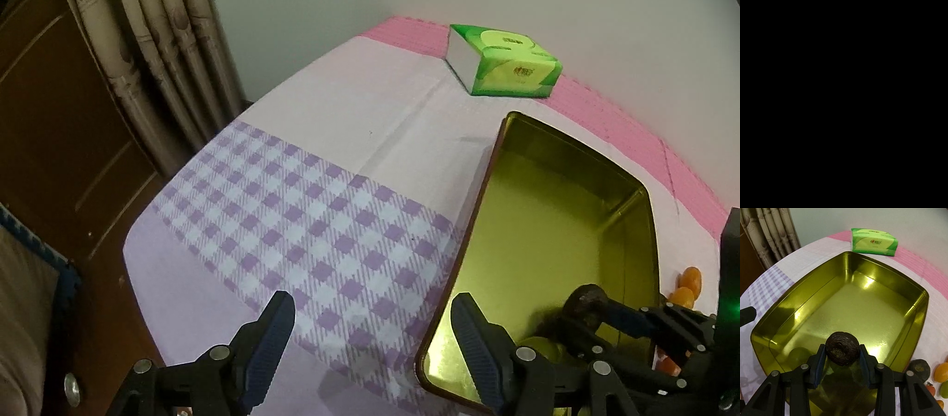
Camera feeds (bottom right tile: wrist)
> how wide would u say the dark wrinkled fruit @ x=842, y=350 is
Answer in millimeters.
36mm
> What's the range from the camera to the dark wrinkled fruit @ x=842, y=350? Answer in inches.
4.0in
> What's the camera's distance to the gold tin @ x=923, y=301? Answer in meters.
0.121m
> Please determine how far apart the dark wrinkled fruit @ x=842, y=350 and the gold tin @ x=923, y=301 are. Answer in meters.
0.144m
